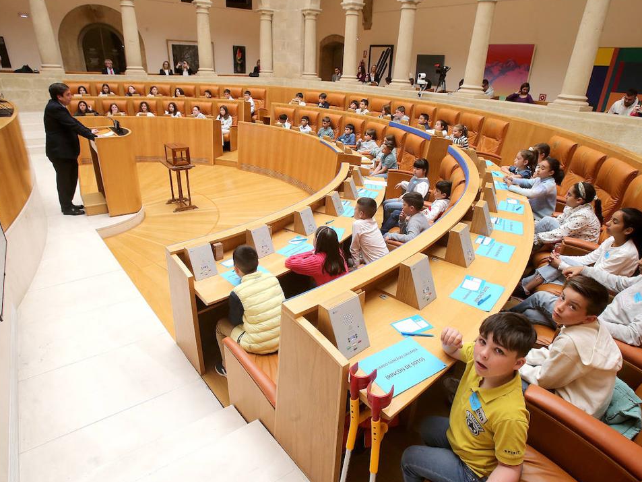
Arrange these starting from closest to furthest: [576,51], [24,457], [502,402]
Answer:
1. [502,402]
2. [24,457]
3. [576,51]

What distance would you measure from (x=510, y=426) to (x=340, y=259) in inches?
55.6

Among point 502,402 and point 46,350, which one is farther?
point 46,350

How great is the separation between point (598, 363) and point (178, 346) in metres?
2.58

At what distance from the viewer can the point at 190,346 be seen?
2675 millimetres

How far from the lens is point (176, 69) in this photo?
572 inches

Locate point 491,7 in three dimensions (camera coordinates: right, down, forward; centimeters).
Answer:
(327, -449, 743)

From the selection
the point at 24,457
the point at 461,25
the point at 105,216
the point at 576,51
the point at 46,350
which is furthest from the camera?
the point at 461,25

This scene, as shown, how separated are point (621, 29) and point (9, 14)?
17181 mm

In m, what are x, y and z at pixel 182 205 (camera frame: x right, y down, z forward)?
(-2.08, -0.53, 5.78)

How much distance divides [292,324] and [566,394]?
124 centimetres

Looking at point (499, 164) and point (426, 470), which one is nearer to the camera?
point (426, 470)

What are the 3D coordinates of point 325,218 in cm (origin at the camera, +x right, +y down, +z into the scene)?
(4, -21, 367)

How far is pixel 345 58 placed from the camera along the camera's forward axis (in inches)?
423

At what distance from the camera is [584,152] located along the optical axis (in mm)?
4827

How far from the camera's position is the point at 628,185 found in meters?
3.81

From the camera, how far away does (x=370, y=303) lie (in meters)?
2.07

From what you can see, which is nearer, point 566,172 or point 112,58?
point 566,172

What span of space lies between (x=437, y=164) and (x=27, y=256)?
486 cm

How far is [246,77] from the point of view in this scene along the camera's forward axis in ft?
43.0

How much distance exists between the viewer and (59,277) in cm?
355

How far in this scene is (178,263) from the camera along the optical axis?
94.0 inches

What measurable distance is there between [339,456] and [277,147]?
6186mm
